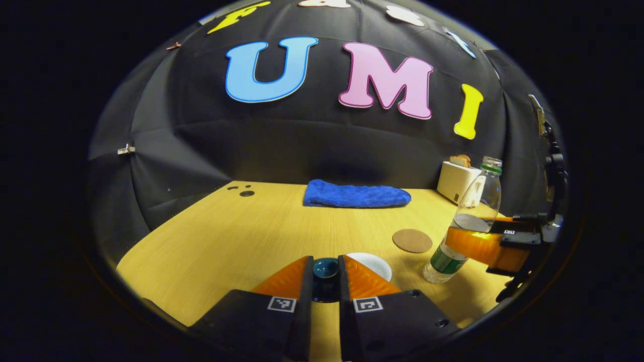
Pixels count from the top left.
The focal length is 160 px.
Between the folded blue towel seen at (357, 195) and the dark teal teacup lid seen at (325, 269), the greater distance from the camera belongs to the folded blue towel.
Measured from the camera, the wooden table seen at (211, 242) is 10 inches away.
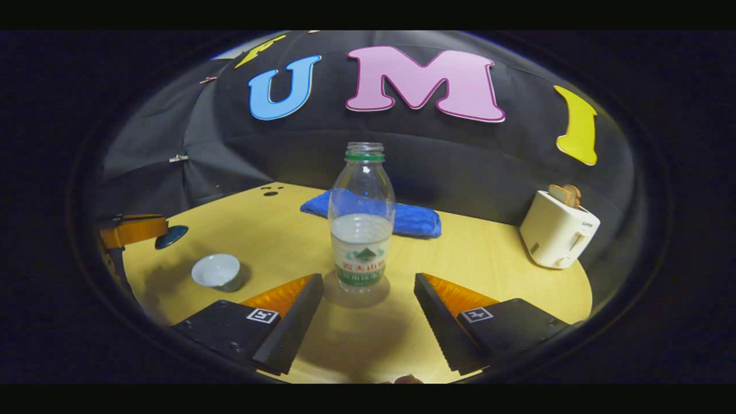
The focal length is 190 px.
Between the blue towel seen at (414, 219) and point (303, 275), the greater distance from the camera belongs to the blue towel seen at (414, 219).
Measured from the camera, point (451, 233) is 16 inches away.
